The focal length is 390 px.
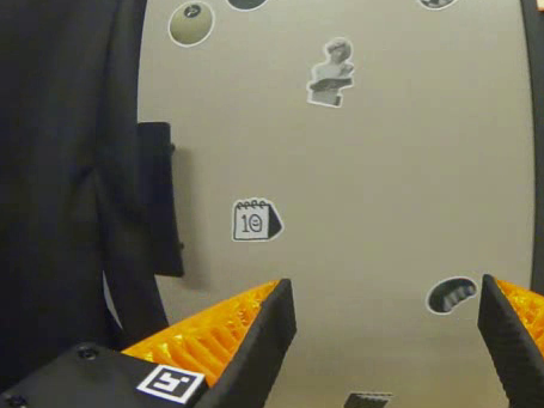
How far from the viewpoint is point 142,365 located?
0.301 feet

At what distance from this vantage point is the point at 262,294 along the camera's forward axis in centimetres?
15.5

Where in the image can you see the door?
(335,165)

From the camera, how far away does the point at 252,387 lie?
10.7 cm

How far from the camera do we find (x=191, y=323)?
0.128 m

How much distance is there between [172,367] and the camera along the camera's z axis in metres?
0.092

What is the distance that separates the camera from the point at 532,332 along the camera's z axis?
9.5 cm

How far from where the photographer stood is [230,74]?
33.6 cm

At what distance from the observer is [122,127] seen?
456mm
